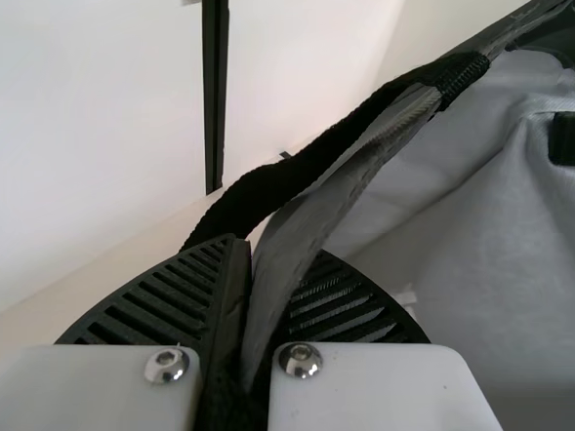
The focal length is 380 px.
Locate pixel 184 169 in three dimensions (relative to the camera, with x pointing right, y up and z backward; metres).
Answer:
(-0.171, 0.077, -0.628)

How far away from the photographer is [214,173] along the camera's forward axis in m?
0.697

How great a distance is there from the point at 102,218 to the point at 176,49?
0.268m

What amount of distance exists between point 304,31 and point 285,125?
0.191 m

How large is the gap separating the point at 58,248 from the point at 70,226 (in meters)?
0.037

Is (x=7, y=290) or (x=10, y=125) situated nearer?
(x=10, y=125)

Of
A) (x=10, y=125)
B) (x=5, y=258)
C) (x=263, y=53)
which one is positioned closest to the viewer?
(x=10, y=125)

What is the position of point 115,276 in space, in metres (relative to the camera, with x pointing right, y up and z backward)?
(-0.266, -0.094, -0.586)

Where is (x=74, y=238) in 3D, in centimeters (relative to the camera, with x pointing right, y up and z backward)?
(-30.7, -3.3, -54.3)

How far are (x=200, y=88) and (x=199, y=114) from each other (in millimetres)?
44

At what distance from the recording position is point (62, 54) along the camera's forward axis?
1.244ft

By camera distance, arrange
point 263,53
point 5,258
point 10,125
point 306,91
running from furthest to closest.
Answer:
point 306,91
point 263,53
point 5,258
point 10,125

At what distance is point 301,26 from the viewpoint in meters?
0.619

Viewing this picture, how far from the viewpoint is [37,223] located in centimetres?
48.4

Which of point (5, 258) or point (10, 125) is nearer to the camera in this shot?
point (10, 125)

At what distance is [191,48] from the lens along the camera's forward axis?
489 millimetres

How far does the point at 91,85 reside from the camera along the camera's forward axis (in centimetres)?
42.2

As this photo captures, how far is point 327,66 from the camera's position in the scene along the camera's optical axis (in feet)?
2.458

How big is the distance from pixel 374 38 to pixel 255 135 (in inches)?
13.83

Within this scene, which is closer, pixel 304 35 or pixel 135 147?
pixel 135 147

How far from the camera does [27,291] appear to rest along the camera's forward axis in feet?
1.760

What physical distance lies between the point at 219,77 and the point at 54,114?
230 millimetres

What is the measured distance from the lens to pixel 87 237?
0.561 m
